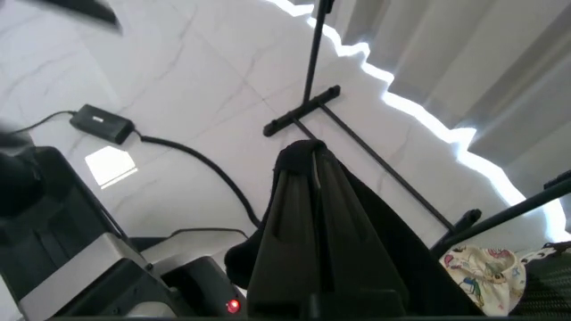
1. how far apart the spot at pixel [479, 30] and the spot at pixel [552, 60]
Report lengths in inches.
8.8 inches.
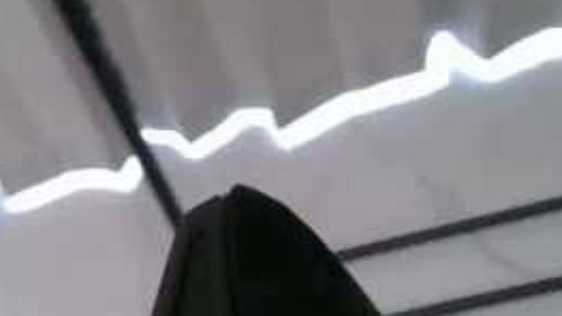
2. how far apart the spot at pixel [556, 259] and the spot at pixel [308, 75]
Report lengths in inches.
21.1 inches.
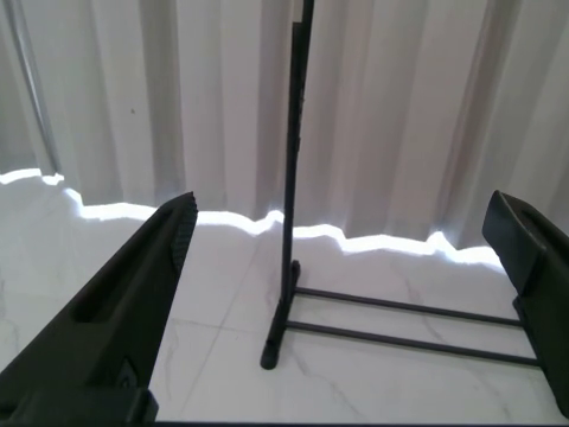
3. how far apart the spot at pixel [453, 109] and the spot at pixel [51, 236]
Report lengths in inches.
53.9 inches.
